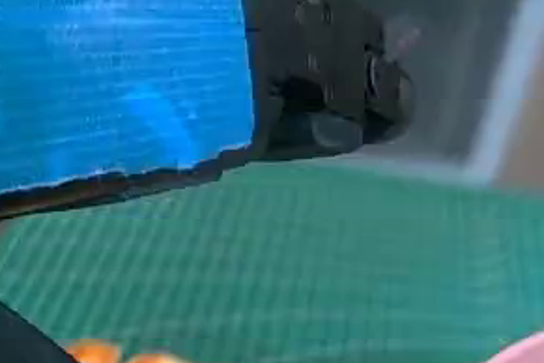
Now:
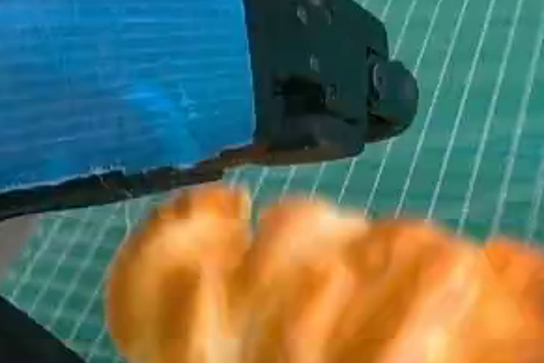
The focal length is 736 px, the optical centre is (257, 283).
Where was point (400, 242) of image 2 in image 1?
out of view
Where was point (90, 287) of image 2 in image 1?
out of view
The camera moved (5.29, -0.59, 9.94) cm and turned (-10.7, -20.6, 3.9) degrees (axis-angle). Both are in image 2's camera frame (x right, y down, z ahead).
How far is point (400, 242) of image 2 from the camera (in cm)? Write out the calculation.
Match in image 1: out of view, so can't triangulate
Depth by eye: about 16.7 cm
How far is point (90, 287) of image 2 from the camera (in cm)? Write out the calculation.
Match in image 1: out of view, so can't triangulate
Depth by eye: about 23.7 cm
